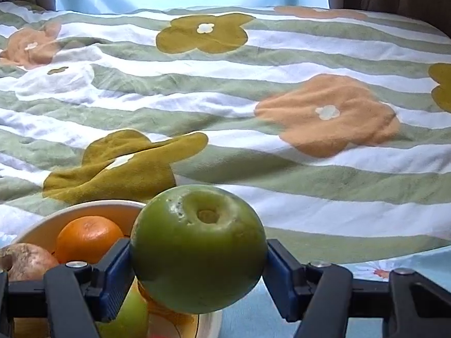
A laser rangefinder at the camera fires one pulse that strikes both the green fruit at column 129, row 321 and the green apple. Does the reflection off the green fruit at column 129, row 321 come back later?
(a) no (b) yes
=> b
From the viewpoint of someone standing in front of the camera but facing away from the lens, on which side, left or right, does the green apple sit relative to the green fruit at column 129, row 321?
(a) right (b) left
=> a
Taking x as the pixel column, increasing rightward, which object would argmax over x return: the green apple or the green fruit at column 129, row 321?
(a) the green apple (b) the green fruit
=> a
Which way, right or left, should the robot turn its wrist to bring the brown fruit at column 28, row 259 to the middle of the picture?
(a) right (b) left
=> b
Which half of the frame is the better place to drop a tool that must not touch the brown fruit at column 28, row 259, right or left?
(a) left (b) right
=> b
